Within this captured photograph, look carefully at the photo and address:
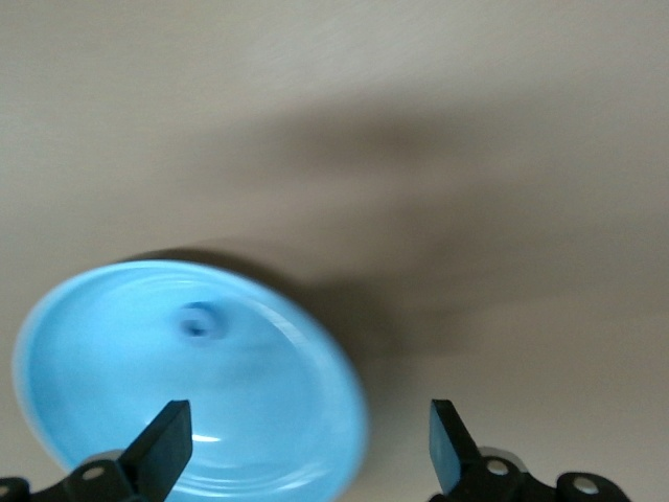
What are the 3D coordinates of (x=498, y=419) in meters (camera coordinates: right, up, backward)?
(0.097, -0.100, -0.244)

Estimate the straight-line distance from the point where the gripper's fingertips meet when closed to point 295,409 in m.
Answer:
0.08

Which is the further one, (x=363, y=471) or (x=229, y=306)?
(x=363, y=471)

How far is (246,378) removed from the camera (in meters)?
0.24

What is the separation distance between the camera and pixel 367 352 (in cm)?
23.2

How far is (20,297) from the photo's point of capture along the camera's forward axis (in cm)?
23.7

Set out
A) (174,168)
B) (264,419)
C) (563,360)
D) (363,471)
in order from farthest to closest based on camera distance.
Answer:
(363,471) → (264,419) → (563,360) → (174,168)

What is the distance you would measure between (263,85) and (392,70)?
0.06m

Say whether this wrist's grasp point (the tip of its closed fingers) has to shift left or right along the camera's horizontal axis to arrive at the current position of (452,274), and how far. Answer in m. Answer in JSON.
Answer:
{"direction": "right", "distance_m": 0.070}

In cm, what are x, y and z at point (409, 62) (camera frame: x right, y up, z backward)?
(3.1, 8.4, -17.4)

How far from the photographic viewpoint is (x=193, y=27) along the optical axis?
0.18m

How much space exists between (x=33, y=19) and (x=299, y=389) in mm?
221

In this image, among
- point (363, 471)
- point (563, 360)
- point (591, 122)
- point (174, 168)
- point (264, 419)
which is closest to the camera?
point (591, 122)

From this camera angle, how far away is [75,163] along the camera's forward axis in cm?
20.3

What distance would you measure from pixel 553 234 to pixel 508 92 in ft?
0.24

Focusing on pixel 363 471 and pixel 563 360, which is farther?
pixel 363 471

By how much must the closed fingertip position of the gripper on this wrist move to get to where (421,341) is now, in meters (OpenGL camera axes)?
(0.057, 0.014, -0.063)

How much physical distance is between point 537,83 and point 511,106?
1.3cm

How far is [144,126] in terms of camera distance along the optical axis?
0.635 feet

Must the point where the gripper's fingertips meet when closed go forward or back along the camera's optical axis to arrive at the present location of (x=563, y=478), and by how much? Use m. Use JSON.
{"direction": "back", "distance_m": 0.065}

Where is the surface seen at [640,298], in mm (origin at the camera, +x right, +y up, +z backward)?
(156, -22, -207)

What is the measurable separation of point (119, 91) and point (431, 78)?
14.4 cm

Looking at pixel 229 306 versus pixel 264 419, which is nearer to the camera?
pixel 229 306

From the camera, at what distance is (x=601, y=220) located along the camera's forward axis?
0.19m

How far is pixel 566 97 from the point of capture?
17.5 cm

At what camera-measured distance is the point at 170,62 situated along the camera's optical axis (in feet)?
0.60

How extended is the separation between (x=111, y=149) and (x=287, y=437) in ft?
0.62
